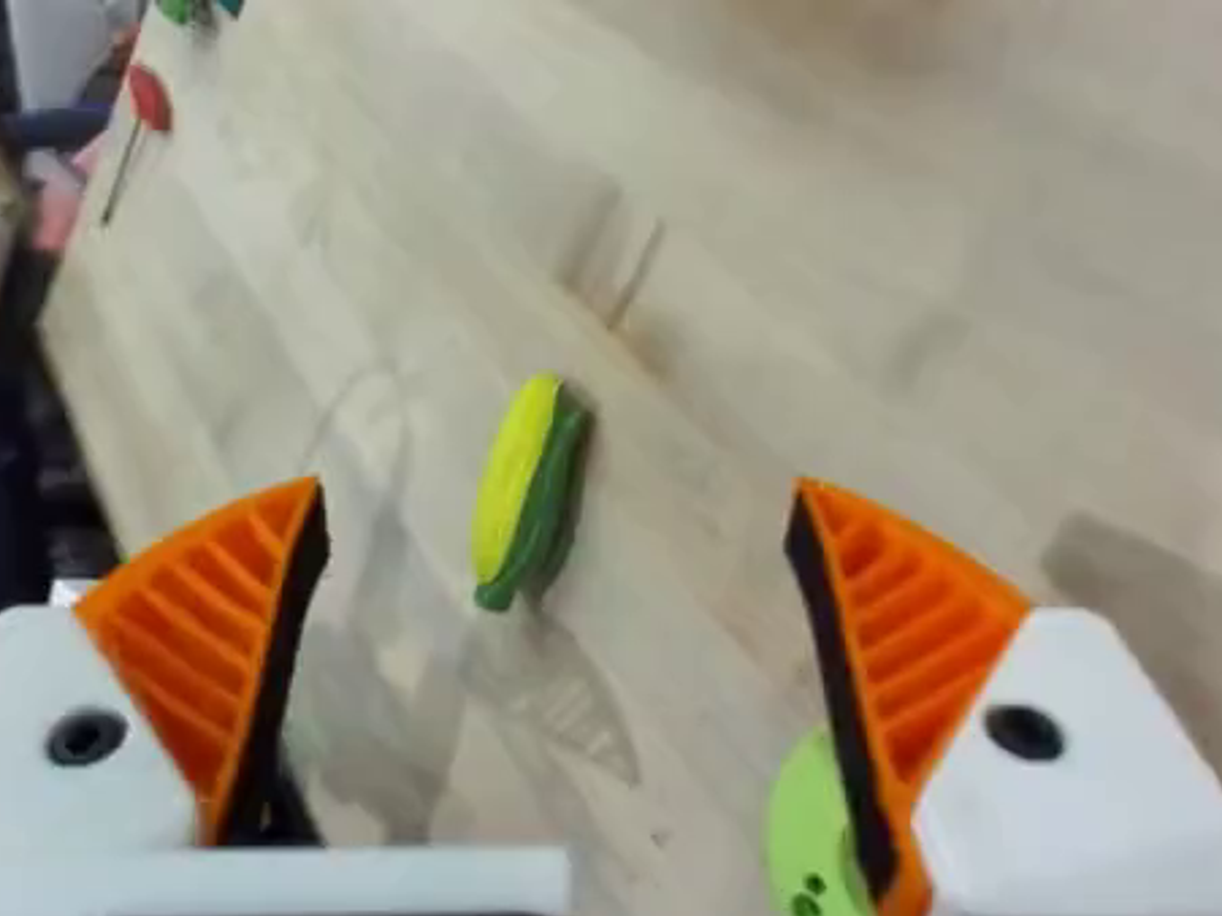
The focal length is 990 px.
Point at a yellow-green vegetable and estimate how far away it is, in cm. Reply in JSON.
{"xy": [527, 489], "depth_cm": 37.2}
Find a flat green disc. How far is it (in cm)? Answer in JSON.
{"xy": [819, 868], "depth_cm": 28.2}
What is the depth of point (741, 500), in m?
0.33
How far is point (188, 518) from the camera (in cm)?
63.1
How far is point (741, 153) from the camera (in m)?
0.34
